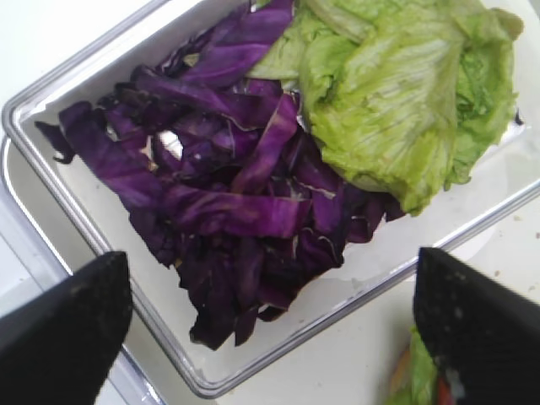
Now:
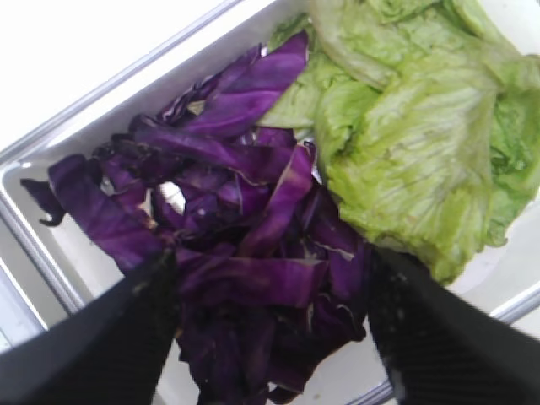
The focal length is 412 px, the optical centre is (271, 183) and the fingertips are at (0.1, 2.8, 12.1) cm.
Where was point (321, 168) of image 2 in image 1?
[306, 115]
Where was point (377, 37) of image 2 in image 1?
out of view
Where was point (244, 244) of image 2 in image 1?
[236, 182]
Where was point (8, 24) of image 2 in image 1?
out of view
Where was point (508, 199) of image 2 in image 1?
[472, 142]
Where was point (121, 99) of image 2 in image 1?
[123, 49]
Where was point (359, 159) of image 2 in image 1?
[340, 105]
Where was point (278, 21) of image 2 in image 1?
out of view
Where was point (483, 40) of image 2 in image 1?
out of view
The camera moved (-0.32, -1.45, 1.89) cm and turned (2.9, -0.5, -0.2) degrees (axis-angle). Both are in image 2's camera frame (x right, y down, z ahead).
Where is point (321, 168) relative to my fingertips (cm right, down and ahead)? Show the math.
In image 1: (306, 115)
Lens distortion: small
Corrected for the turn = (306, 115) rotated by (-2.9, 0.5, 0.2) degrees = (310, 136)
Parallax in y = 136 - 168 = -32 px
Pixels from centre = 136 - 183 = -47 px
Depth = (focal length · move down - pixels from centre · move ahead) / parallax = (412 · (-1.45) - (-47) · 1.89) / (-32) = (-597.4 - (-88.83)) / (-32) = -508.57 / (-32) = 15.9 cm
Right of the camera = (x - centre x) · depth / focal length = (321 - 271) · 15.9 / 412 = 1.9 cm
Down from the camera = (y - centre y) · depth / focal length = (168 - 183) · 15.9 / 412 = -0.6 cm
From the fingertips = (right, down, depth) - fingertips = (1.9, -0.6, 15.9) - (0.1, 2.8, 12.1) = (1.8, -3.4, 3.8) cm
Between the fingers? no
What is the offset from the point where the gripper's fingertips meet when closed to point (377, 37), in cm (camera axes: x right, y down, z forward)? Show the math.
In image 1: out of view, so can't triangulate
Depth by eye ≈ 15.5 cm
Right of the camera = (x - centre x) · depth / focal length = (377 - 271) · 15.5 / 412 = 4.0 cm
Down from the camera = (y - centre y) · depth / focal length = (37 - 183) · 15.5 / 412 = -5.5 cm
From the fingertips = (right, down, depth) - fingertips = (4.0, -5.5, 15.5) - (0.1, 2.8, 12.1) = (3.9, -8.3, 3.4) cm
Between the fingers? no
